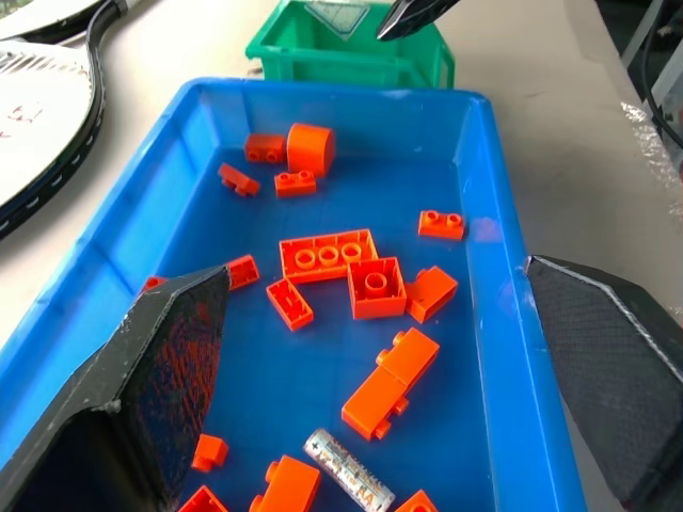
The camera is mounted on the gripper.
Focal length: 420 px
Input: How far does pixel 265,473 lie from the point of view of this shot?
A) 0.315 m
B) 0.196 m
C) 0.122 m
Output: B
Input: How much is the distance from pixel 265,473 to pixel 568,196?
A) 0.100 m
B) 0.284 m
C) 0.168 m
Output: B
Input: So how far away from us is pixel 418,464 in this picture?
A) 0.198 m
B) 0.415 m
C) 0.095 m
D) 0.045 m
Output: A
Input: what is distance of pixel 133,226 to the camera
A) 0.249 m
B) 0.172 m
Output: A
